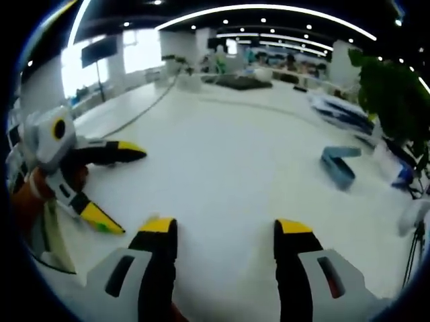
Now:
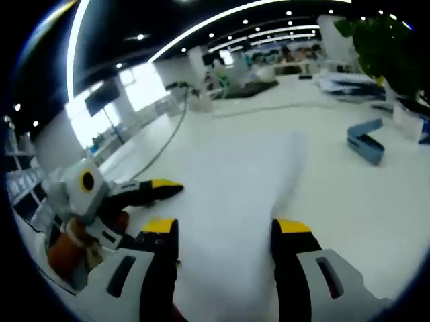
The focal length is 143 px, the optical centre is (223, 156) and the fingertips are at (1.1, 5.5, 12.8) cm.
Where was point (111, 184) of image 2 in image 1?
[80, 137]
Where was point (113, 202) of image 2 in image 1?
[77, 155]
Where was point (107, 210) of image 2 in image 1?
[70, 163]
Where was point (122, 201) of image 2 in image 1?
[86, 156]
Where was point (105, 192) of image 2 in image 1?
[72, 143]
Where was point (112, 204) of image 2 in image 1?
[75, 158]
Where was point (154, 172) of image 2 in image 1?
[125, 135]
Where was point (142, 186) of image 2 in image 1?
[108, 145]
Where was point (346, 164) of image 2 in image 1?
[313, 179]
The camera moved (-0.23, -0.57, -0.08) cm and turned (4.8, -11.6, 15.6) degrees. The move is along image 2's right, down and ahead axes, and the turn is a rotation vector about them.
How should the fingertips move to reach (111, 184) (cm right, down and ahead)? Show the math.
Match in image 1: (80, 137)
Lens distortion: too large to triangulate
Depth by eye ≈ 18.2 cm
Right of the camera ≈ -18.8 cm
Down from the camera ≈ 4.7 cm
From the fingertips = (right, down, depth) - fingertips = (-18.8, 4.7, 18.2) - (1.1, 5.5, 12.8) = (-19.9, -0.8, 5.4) cm
Would the fingertips close on that exact spot? no
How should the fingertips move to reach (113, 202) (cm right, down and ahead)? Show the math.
Match in image 1: (77, 155)
Lens distortion: too large to triangulate
Depth by eye ≈ 16.2 cm
Right of the camera ≈ -16.8 cm
Down from the camera ≈ 7.1 cm
From the fingertips = (right, down, depth) - fingertips = (-16.8, 7.1, 16.2) - (1.1, 5.5, 12.8) = (-17.9, 1.6, 3.4) cm
Would the fingertips close on that exact spot? no
